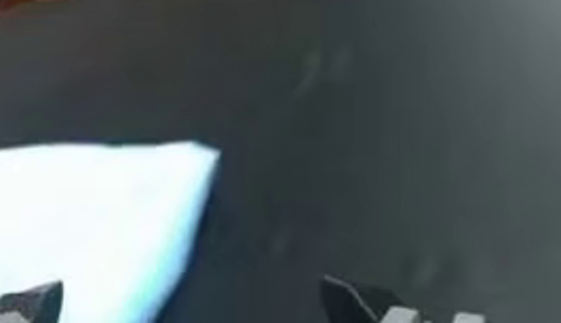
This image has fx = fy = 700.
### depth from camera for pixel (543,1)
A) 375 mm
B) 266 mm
A

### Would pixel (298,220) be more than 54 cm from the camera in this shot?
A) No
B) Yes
A

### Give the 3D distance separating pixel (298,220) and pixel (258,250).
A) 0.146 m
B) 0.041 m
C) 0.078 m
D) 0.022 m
D

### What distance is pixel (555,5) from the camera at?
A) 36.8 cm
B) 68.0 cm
A

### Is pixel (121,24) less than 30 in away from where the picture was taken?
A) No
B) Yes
B

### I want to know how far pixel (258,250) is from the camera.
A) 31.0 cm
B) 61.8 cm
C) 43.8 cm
A

